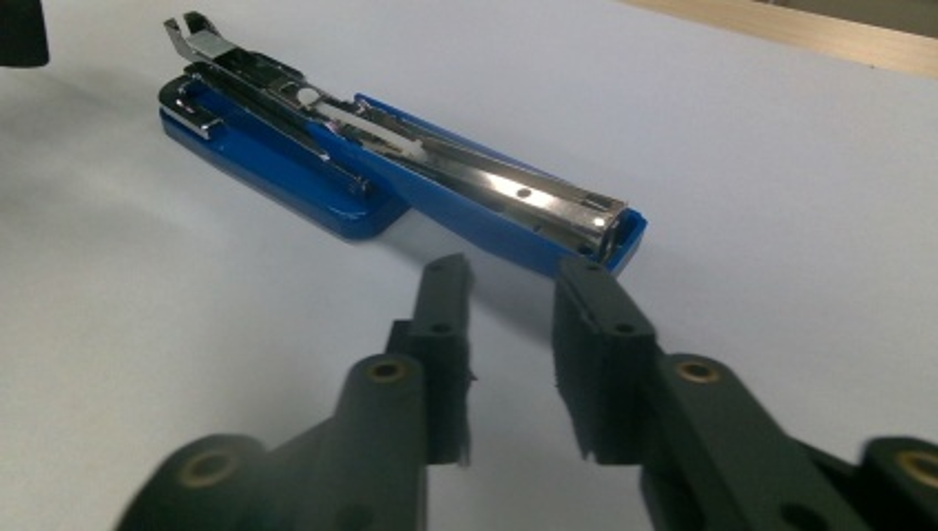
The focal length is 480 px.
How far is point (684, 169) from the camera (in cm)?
19.2
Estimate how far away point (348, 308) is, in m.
0.154
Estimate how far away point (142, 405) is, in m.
0.136
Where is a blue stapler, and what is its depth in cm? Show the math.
Position in the image: (346, 160)
Edge pixels: (355, 237), (409, 116)
Size in the image = √((409 - 355)² + (237 - 116)²) = 133 px
Actual size ≈ 4.6 cm
Depth = focal length × actual size / size in the image = 480 × 4.6 / 133 = 16.6 cm
